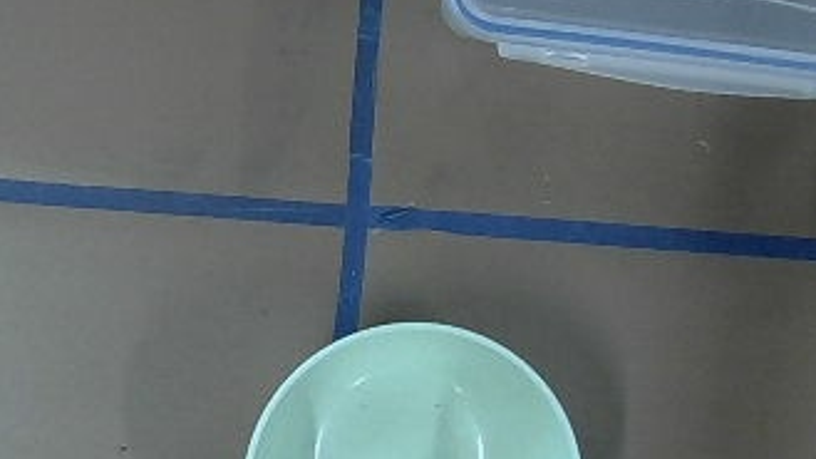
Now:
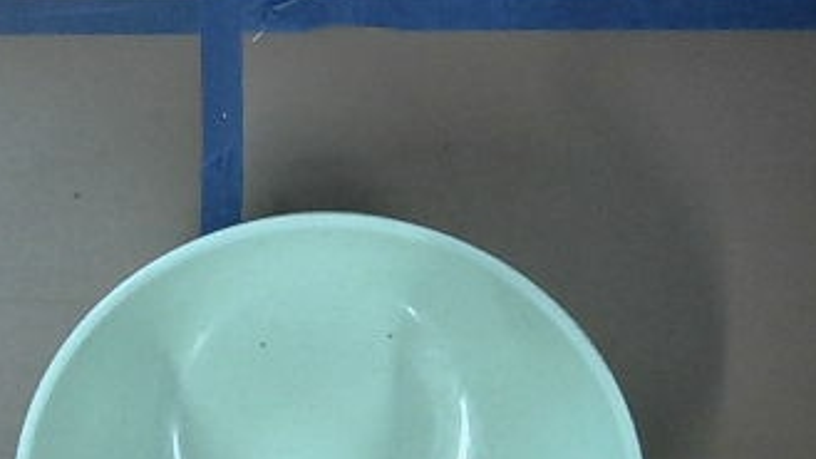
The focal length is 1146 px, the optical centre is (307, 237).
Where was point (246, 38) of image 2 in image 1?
[369, 232]
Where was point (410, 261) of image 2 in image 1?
[458, 357]
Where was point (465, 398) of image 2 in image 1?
[481, 440]
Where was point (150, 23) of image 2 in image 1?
[318, 219]
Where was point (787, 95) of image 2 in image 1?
[659, 283]
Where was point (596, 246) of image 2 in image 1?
[554, 360]
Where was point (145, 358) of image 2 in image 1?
[302, 406]
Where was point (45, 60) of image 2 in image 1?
[257, 235]
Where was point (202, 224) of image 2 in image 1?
[334, 333]
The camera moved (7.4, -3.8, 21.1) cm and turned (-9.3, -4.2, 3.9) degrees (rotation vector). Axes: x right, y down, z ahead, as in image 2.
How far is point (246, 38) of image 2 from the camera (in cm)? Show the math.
In image 1: (369, 232)
Lens distortion: small
With the camera's turn undone = (369, 232) rotated by (9.3, 4.2, -3.9) degrees = (448, 36)
Shift in x = 448 - 246 = 202 px
Pixels from centre = 448 - 307 = 141 px
Depth = (focal length * move right - pixels from centre * move ahead) / shift = (1146 * 7.4 - 141 * 21.1) / 202 = (8480.4 - 2975.1) / 202 = 5505.3 / 202 = 27.3 cm
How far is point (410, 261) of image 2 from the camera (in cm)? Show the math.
In image 1: (458, 357)
Lens distortion: small
With the camera's turn undone = (458, 357) rotated by (9.3, 4.2, -3.9) degrees = (546, 157)
Shift in x = 546 - 410 = 136 px
Pixels from centre = 546 - 307 = 239 px
Depth = (focal length * move right - pixels from centre * move ahead) / shift = (1146 * 7.4 - 239 * 21.1) / 136 = (8480.4 - 5042.9) / 136 = 3437.5 / 136 = 25.3 cm
